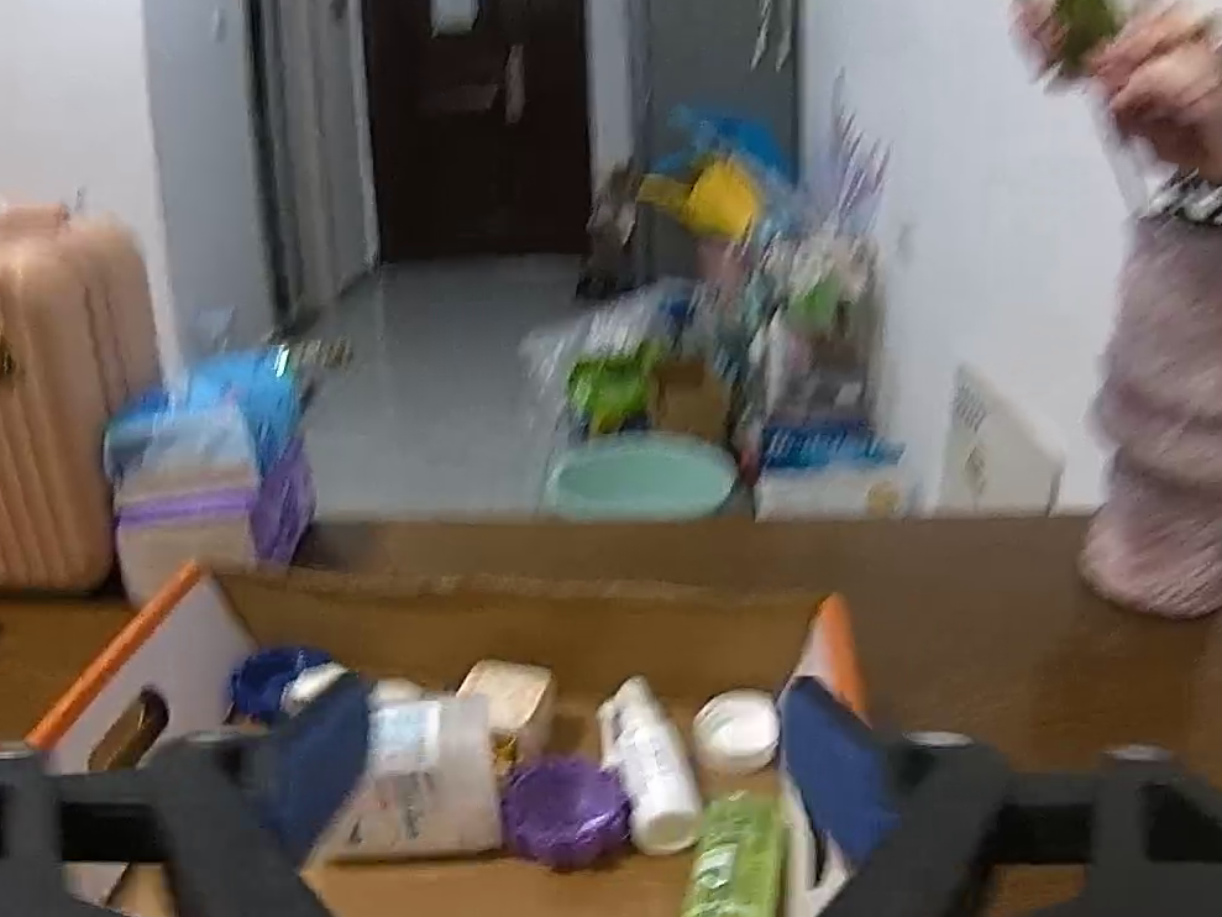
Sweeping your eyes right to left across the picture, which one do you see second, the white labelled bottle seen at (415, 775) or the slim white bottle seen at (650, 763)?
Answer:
The white labelled bottle
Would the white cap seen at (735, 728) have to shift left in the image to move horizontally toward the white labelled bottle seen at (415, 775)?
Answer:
Yes
